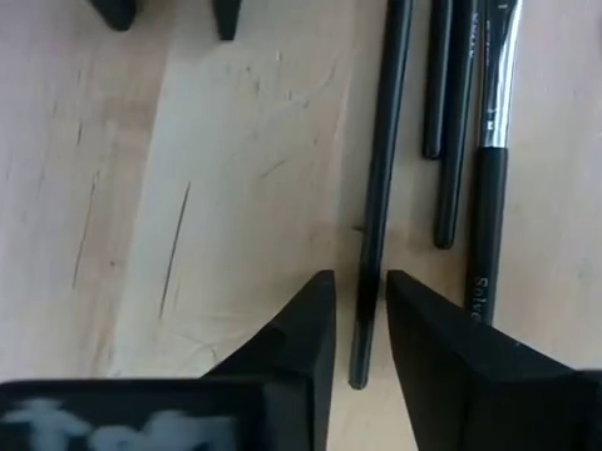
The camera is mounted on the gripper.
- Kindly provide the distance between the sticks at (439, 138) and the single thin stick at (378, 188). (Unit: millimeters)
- 20 millimeters
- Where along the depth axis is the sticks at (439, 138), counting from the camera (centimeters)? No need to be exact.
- 10 centimeters
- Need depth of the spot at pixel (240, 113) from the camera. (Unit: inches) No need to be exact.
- 4 inches
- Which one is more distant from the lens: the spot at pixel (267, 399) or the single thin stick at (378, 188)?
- The single thin stick at (378, 188)
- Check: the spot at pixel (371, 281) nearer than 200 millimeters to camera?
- Yes
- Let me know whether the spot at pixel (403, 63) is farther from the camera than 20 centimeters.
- No
